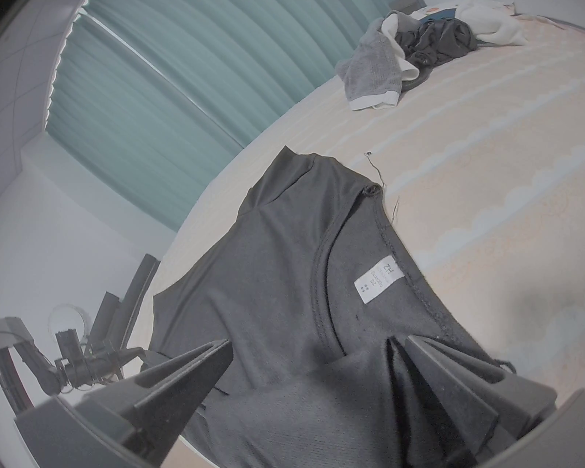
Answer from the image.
**How much distance separates the camera from the spot at x=406, y=235? Measure in mm. Roughly is fine.**
Maybe 120mm.

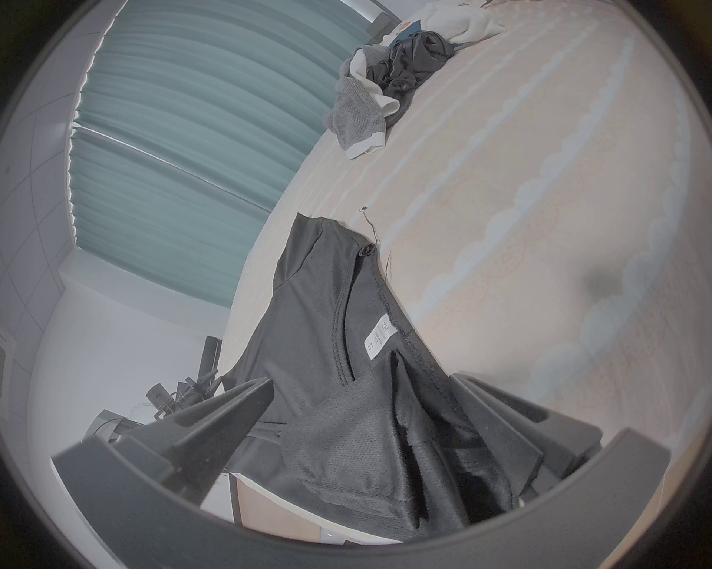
**How much distance separates the camera from the spot at x=508, y=250? Measure in mm. Roughly is fine.**
Maybe 90mm.

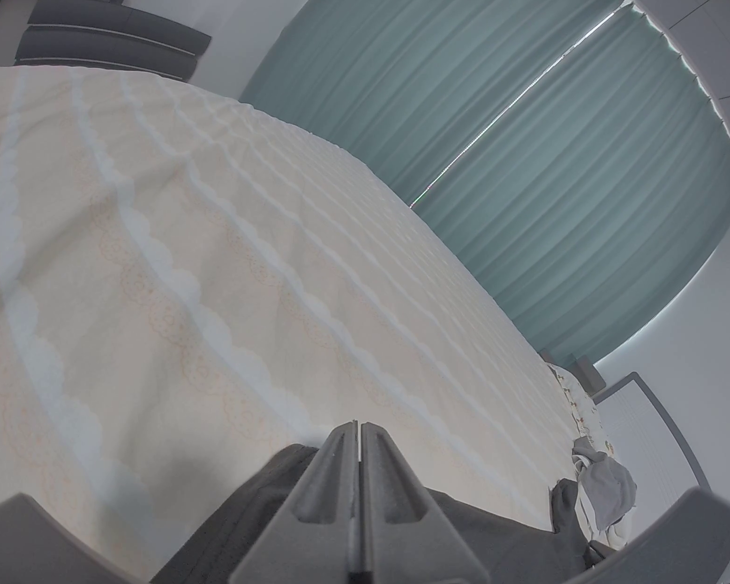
**How much distance separates the camera from the spot at x=480, y=348? Measure in mm. Roughly is fine.**
Maybe 404mm.

